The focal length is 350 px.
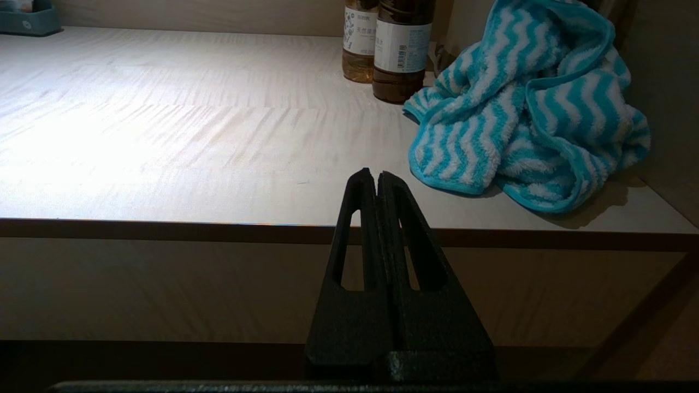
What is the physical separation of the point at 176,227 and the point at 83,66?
0.424 m

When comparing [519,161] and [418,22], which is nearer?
[519,161]

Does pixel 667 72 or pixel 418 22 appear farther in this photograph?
pixel 418 22

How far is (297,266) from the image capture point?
289 mm

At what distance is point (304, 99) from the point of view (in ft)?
1.474

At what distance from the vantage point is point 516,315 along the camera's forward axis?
33.6cm

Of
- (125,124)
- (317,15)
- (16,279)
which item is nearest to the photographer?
(16,279)

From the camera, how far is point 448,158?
31.1cm

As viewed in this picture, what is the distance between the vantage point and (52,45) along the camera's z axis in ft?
1.933

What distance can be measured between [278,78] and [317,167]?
0.236 metres

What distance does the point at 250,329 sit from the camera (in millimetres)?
346

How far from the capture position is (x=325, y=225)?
0.267m

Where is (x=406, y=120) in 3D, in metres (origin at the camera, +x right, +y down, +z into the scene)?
(0.066, -0.090, 0.411)

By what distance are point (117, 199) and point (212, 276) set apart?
9.7 centimetres

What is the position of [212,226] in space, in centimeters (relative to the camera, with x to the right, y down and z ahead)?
(-10.3, 2.2, 26.5)

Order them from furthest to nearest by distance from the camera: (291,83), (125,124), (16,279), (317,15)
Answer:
(317,15), (291,83), (125,124), (16,279)

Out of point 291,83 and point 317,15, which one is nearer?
point 291,83

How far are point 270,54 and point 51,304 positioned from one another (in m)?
0.456

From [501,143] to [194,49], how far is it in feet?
1.766

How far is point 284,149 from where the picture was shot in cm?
35.2

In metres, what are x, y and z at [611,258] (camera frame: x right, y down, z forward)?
(0.217, 0.051, 0.288)

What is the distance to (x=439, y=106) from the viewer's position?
337mm

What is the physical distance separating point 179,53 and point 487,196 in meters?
0.542
